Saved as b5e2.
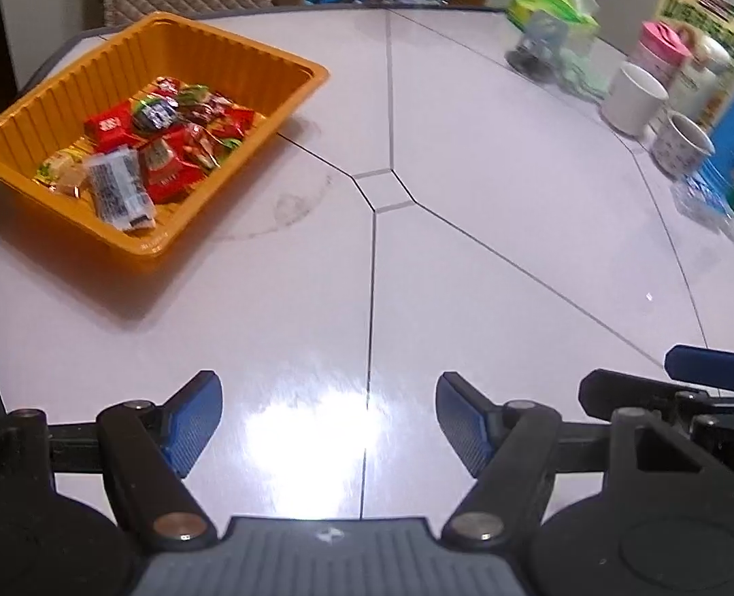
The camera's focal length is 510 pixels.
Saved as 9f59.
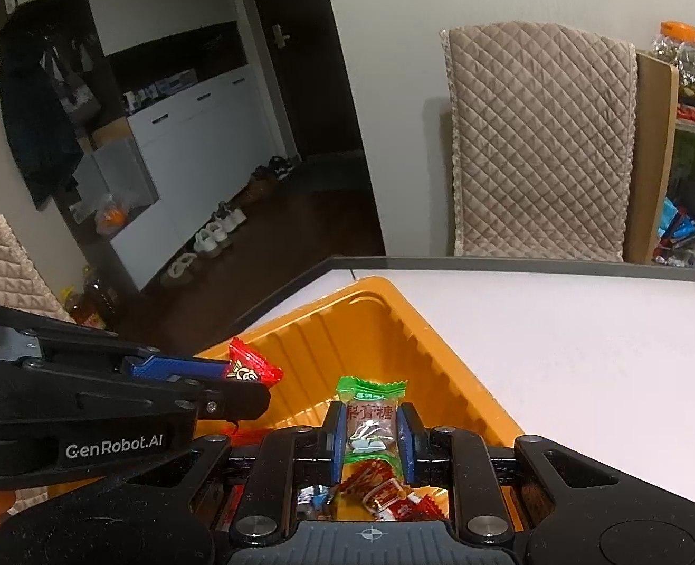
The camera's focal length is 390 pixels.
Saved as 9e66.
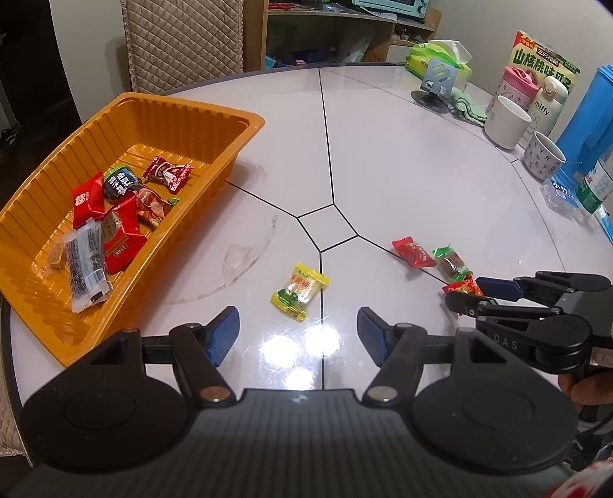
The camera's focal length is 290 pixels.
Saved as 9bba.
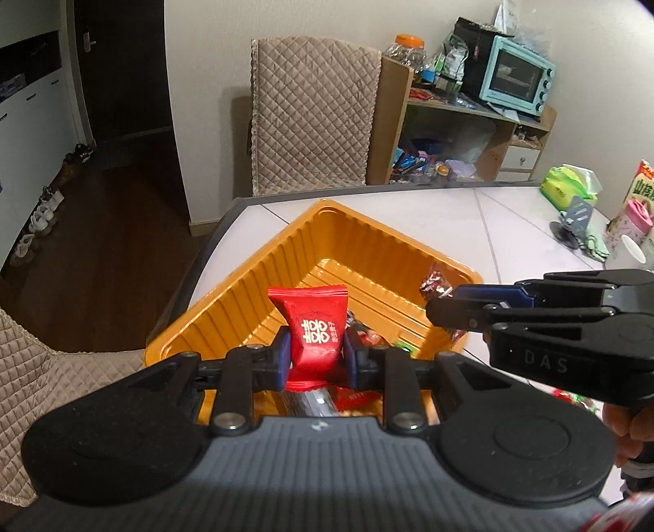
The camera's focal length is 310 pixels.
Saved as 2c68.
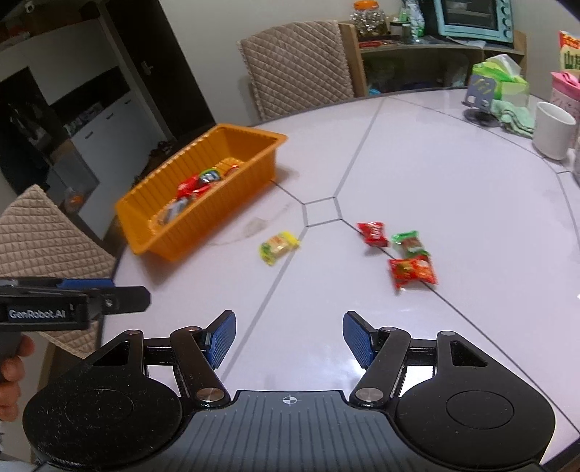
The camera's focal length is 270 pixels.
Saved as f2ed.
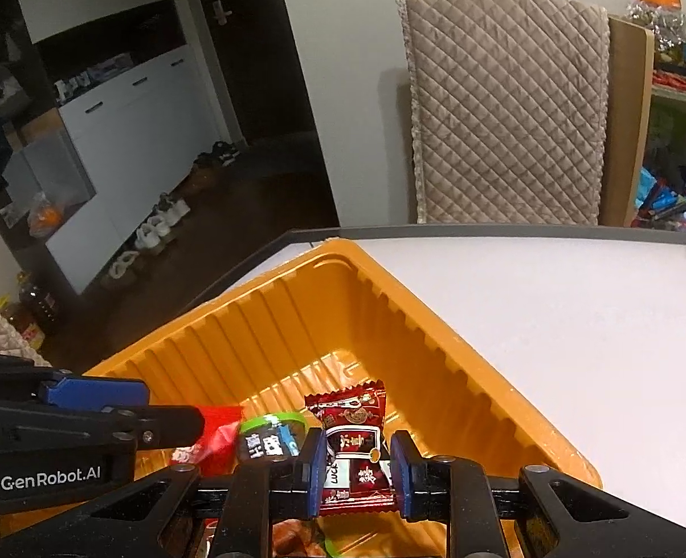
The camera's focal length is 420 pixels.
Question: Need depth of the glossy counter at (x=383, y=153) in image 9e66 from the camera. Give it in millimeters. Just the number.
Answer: 364

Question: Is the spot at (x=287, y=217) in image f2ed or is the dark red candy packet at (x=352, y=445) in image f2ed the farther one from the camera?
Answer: spot at (x=287, y=217) in image f2ed

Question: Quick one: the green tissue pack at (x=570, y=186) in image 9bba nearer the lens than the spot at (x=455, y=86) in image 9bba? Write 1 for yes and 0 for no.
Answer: 1

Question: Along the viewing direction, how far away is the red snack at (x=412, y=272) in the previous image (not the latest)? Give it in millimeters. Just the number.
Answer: 241

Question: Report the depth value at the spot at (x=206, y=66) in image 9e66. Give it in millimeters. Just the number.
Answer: 878

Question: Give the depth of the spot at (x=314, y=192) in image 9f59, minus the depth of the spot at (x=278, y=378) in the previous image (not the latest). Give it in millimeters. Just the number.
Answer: 2246

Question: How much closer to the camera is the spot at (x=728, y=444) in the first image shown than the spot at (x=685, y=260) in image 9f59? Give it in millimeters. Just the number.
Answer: 543

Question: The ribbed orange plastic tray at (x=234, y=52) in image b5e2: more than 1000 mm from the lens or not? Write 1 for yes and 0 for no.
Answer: 0

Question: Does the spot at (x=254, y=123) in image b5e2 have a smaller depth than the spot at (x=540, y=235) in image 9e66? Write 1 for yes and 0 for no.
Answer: 0

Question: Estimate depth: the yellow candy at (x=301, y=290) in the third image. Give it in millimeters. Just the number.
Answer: 227

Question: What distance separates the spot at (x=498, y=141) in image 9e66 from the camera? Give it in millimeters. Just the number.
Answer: 433

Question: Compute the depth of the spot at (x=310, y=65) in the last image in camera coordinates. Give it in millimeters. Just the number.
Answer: 1078

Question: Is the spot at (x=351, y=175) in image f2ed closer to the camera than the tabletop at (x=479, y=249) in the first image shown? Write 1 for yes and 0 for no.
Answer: 0

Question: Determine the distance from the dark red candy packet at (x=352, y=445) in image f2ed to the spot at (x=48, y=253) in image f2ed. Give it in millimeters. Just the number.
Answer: 1999

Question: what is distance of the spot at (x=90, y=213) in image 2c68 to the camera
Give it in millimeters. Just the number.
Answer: 1741

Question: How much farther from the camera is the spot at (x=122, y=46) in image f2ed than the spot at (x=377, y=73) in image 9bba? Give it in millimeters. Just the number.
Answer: 1065

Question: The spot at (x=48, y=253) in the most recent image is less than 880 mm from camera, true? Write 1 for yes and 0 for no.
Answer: 0

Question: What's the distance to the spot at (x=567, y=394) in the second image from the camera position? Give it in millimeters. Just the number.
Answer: 228

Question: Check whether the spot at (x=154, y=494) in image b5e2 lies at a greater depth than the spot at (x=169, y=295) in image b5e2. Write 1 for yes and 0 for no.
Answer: 0

